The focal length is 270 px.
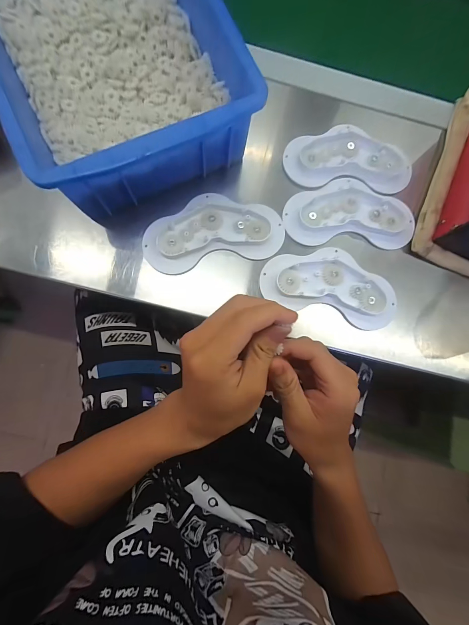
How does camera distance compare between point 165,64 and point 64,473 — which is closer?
point 64,473

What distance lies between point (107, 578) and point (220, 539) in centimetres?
12.9

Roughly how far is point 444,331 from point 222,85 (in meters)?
0.464

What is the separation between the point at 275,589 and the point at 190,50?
0.529 m

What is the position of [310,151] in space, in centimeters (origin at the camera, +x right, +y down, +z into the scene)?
(8.6, -18.3, 31.4)

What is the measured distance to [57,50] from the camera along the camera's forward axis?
28.8cm

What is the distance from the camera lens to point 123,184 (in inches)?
10.25

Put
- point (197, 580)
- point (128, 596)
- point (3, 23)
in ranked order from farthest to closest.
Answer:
point (3, 23)
point (197, 580)
point (128, 596)

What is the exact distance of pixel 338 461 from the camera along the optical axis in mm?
255

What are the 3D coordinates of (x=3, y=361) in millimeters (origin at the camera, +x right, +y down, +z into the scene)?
(-879, 188, 1047)

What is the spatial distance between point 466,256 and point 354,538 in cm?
32.9

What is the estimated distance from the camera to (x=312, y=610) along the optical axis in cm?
22.3

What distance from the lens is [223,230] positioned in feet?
0.971

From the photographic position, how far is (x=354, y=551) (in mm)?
288

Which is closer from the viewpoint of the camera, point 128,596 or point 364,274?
point 128,596

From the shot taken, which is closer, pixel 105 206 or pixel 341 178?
pixel 105 206

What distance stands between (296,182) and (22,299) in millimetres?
1123

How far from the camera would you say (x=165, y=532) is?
229 millimetres

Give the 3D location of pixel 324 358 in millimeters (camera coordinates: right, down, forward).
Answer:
(75, 38, 228)

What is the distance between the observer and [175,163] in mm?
271

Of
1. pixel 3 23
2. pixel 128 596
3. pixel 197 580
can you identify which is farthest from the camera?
pixel 3 23

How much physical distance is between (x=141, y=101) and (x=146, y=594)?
1.406ft

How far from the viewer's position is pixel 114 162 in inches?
8.42
